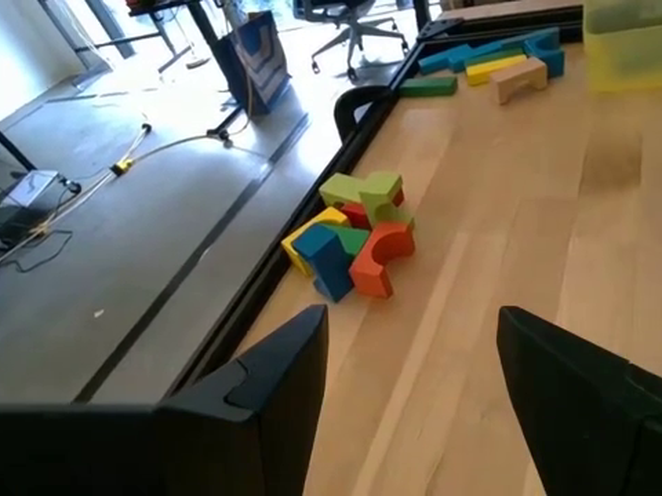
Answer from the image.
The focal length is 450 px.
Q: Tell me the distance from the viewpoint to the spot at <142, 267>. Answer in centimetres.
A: About 213.4 cm
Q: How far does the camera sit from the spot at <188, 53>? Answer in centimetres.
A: About 381.3 cm
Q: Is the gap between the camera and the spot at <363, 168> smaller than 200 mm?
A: No
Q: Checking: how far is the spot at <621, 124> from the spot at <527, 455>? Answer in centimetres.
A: About 34.5 cm
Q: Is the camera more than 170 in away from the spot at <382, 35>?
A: No
